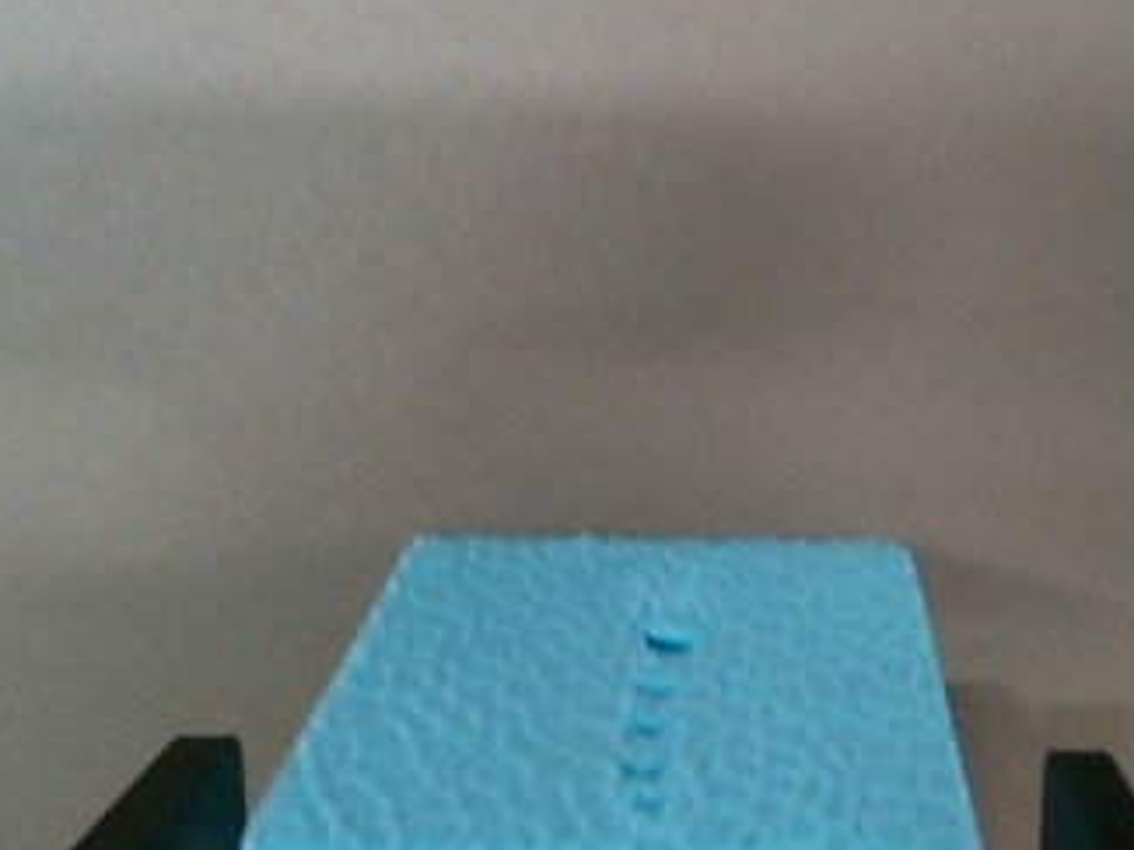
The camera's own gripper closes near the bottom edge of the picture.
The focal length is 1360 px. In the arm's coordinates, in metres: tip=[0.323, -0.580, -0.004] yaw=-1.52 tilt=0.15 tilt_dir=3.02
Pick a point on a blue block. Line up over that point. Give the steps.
Blue block: at (621, 806)
Going straight down, the gripper lands at: (649, 801)
Error right in the image ≈ 0.004 m
Error up in the image ≈ 0.035 m
Image right, in the arm's axes = (cos(yaw), sin(yaw)) = (cos(-1.52), sin(-1.52)) = (0.051, -0.999)
Image up, in the arm's axes = (-sin(yaw), cos(yaw)) = (0.999, 0.051)
Move = error right · image right + error up · image up = 0.004 · (0.051, -0.999) + 0.035 · (0.999, 0.051) = (0.035, -0.002) m
Goal = tip + move = (0.323, -0.580) + (0.035, -0.002) = (0.358, -0.582) m
Distance to move = √(0.035² + (-0.002)²) = 0.035 m
Lined up before the move (within 0.02 m)? 0.035 ≥ 0.02, so no
